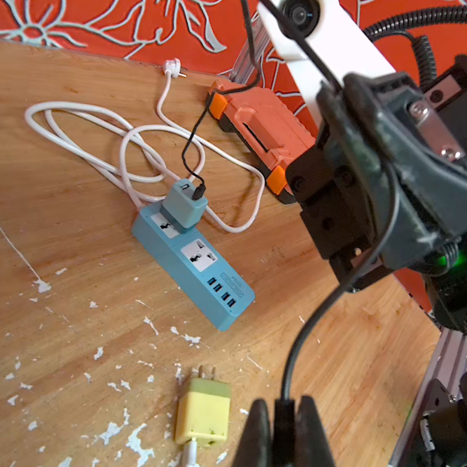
the blue power strip physical width:
5.5 cm
range to the blue power strip:
38.9 cm
the blue power strip longest dimension:
15.7 cm
